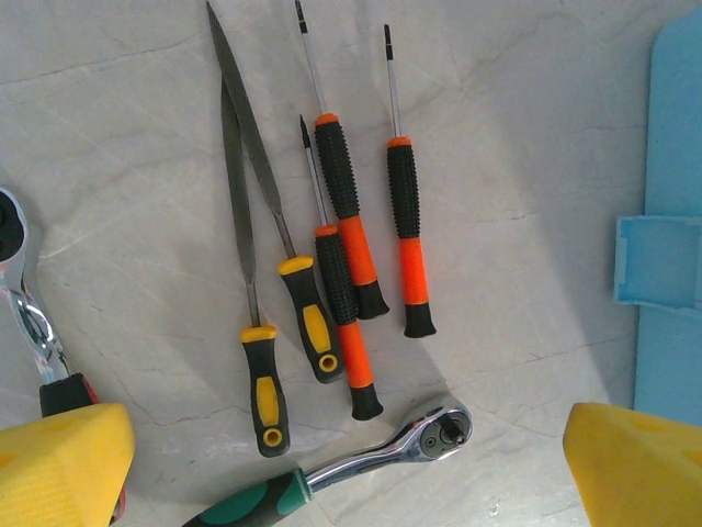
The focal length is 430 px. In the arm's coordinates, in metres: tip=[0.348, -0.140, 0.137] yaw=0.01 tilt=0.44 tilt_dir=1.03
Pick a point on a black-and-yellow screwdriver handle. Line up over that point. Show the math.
Black-and-yellow screwdriver handle: at (320, 340)
Going straight down, the gripper lands at: (287, 318)
Error right in the picture: about 0.013 m
Error up in the picture: about -0.008 m
Picture right, in the arm's axes = (cos(yaw), sin(yaw)) = (cos(0.01), sin(0.01)) = (1.000, 0.010)
Picture up, in the arm's axes = (-sin(yaw), cos(yaw)) = (-0.010, 1.000)
Move = error right * picture right + error up * picture up = 0.013 * (1.000, 0.010) + (-0.008) * (-0.010, 1.000) = (0.013, -0.008) m
Goal = tip + move = (0.348, -0.140) + (0.013, -0.008) = (0.361, -0.148) m
Length of the move = sqrt(0.013^2 + (-0.008)^2) = 0.015 m
Lined up before the move (within 0.02 m)? 0.015 < 0.02, so yes
